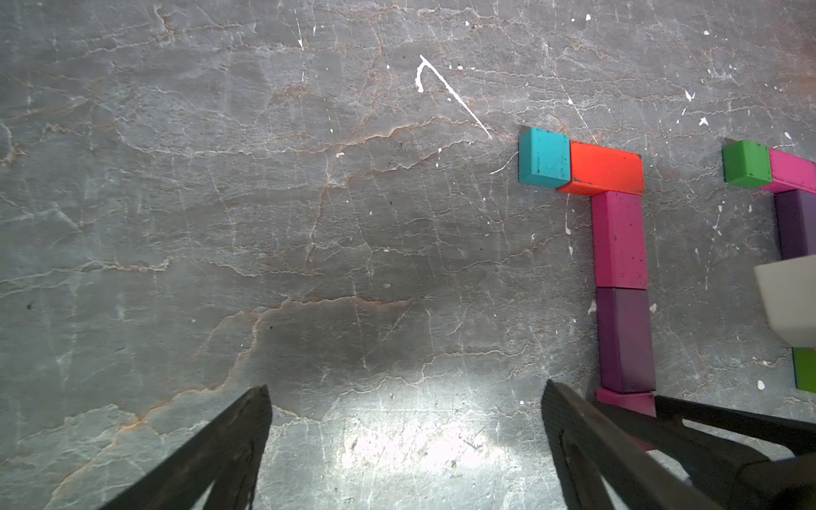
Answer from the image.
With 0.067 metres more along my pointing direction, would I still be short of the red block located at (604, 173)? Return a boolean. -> True
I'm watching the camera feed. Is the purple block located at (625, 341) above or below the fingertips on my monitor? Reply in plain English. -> In the frame, the purple block located at (625, 341) is above the fingertips.
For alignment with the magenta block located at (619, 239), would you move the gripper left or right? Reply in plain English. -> right
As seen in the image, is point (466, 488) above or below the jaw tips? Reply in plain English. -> Point (466, 488) appears below the jaw tips in the image.
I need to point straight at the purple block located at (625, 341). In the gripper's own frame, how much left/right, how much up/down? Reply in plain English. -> The sideways and vertical offset from the gripper's axis to the purple block located at (625, 341) is 0.139 metres to the right and 0.045 metres down.
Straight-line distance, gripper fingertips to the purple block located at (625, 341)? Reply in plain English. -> Around 0.163 metres, I'd say.
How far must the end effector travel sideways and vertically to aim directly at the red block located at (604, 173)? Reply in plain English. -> Go 0.134 metres to the right and 0.041 metres up.
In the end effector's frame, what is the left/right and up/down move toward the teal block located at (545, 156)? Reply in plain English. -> Translate 0.089 metres to the right and 0.052 metres up.
